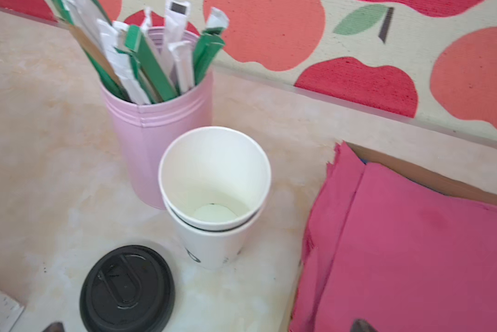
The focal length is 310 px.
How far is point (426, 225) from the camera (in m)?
0.311
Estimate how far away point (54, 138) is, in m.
0.433
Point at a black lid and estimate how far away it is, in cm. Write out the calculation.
Position in the image: (126, 301)
Edge pixels: (95, 265), (160, 330)
Size in the image = sqrt((160 - 95)^2 + (330 - 265)^2) = 92 px
Actual size ≈ 8.4 cm
Distance from the camera = focal length * actual size / size in the image = 310 * 8.4 / 92 = 28.3 cm
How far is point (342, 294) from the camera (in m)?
0.275
